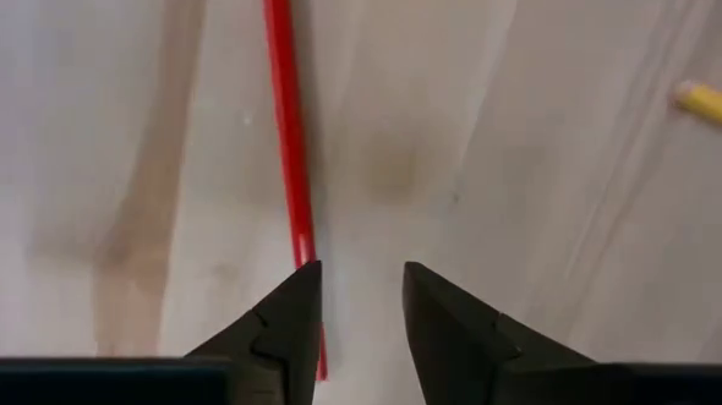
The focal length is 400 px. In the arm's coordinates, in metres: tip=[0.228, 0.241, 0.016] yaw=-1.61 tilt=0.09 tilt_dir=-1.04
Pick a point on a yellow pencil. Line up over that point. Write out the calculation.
Yellow pencil: at (699, 98)
Spot straight below the gripper: (357, 245)
Gap right in the picture ≈ 0.114 m
Gap up in the picture ≈ 0.048 m
Picture right, in the arm's axes = (cos(yaw), sin(yaw)) = (cos(-1.61), sin(-1.61)) = (-0.039, -0.999)
Picture up, in the arm's axes = (-sin(yaw), cos(yaw)) = (0.999, -0.039)
Move = gap right × picture right + gap up × picture up = 0.114 × (-0.039, -0.999) + 0.048 × (0.999, -0.039) = (0.044, -0.116) m
New position = tip + move = (0.228, 0.241) + (0.044, -0.116) = (0.272, 0.125) m
Length of the move = √(0.044² + (-0.116)²) = 0.124 m
Already lined up (within 0.02 m)? 0.124 ≥ 0.02, so no
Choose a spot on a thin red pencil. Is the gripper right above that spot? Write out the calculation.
Thin red pencil: at (279, 66)
Spot straight below the gripper: (357, 245)
Gap right in the picture ≈ -0.023 m
Gap up in the picture ≈ 0.056 m
Picture right, in the arm's axes = (cos(yaw), sin(yaw)) = (cos(-1.61), sin(-1.61)) = (-0.039, -0.999)
Picture up, in the arm's axes = (-sin(yaw), cos(yaw)) = (0.999, -0.039)
Move = gap right × picture right + gap up × picture up = -0.023 × (-0.039, -0.999) + 0.056 × (0.999, -0.039) = (0.057, 0.021) m
New position = tip + move = (0.228, 0.241) + (0.057, 0.021) = (0.285, 0.262) m
Length of the move = √(0.057² + 0.021²) = 0.061 m
Lined up (within 0.02 m)? 0.061 ≥ 0.02, so no
